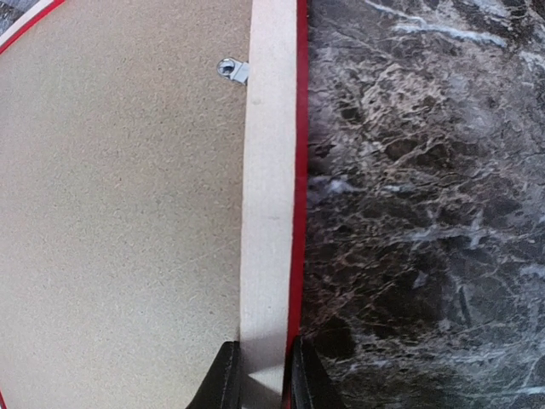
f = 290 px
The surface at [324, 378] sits 7 centimeters from the camera.
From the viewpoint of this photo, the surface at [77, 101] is 12 centimeters away.
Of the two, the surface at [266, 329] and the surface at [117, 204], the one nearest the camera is the surface at [266, 329].
